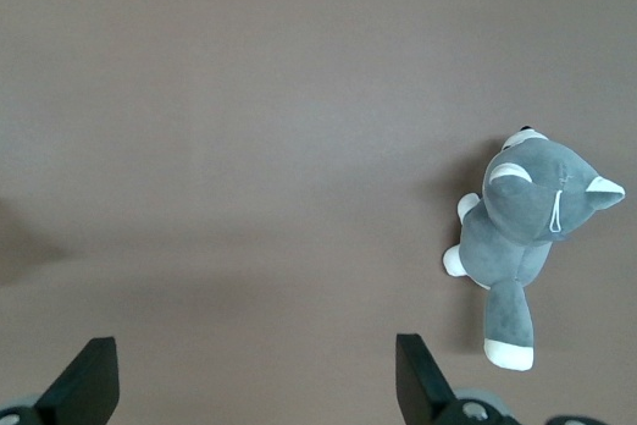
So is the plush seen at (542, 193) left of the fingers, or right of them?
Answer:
right
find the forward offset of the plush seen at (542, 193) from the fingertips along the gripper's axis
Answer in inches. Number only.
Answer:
12.6
